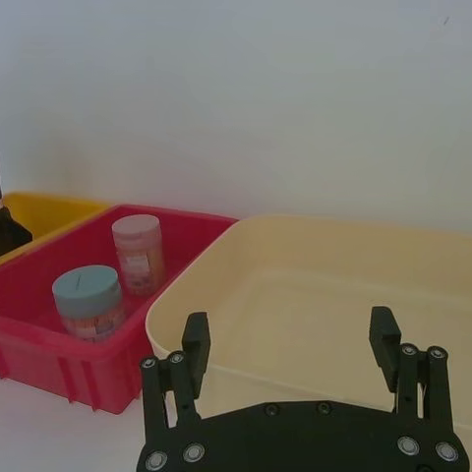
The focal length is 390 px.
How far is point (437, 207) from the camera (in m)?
0.434
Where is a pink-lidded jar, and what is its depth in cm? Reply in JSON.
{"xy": [136, 231], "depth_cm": 40.6}
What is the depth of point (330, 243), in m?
0.457
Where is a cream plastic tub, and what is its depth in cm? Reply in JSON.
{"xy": [288, 287], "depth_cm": 46.1}
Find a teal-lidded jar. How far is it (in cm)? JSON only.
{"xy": [88, 292], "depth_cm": 30.3}
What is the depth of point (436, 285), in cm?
43.8
